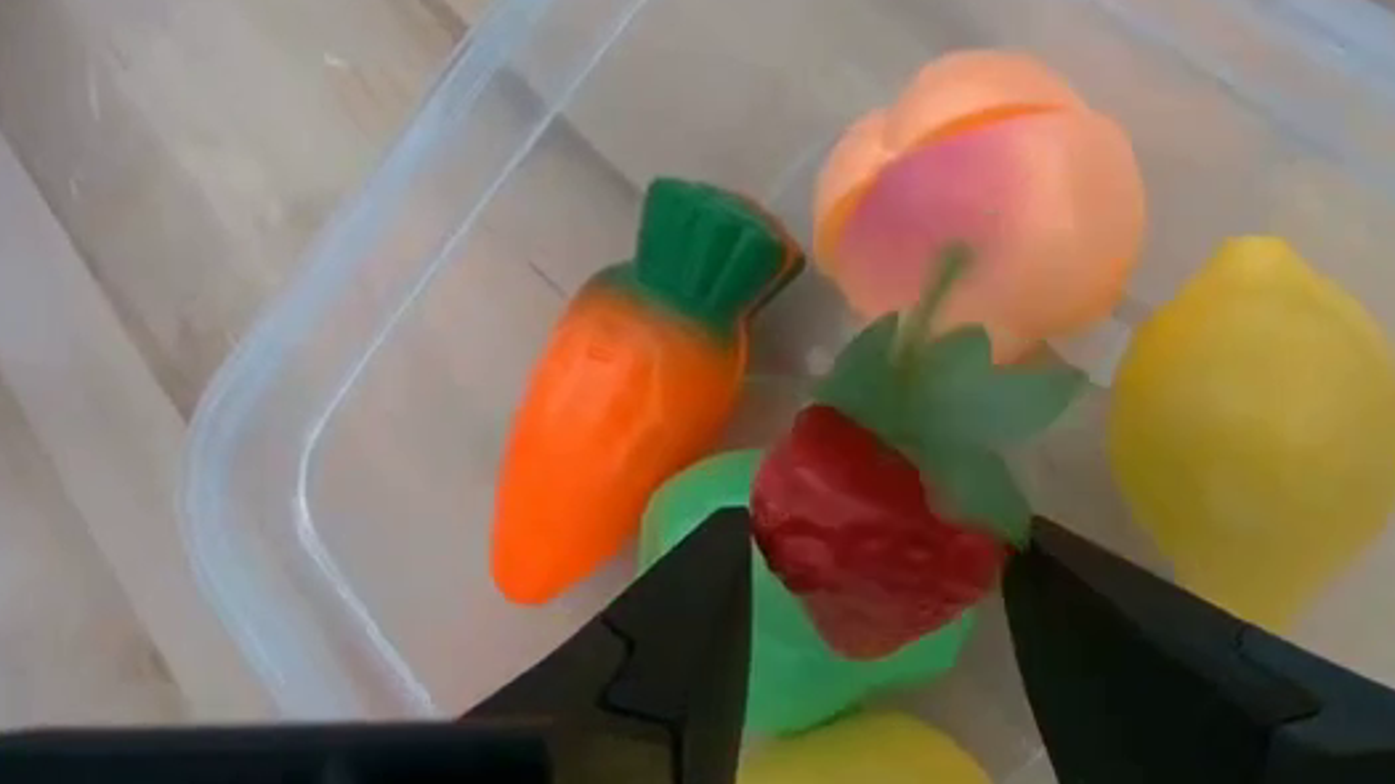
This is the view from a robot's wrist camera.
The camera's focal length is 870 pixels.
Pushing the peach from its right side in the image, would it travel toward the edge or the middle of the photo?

the middle

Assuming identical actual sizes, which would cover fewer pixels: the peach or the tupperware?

the tupperware

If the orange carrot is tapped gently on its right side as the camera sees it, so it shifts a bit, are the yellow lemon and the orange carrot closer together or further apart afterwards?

further apart

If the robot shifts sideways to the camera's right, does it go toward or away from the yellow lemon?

toward

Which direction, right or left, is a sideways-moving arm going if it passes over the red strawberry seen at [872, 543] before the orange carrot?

left

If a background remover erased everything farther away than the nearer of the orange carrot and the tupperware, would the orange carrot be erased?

no

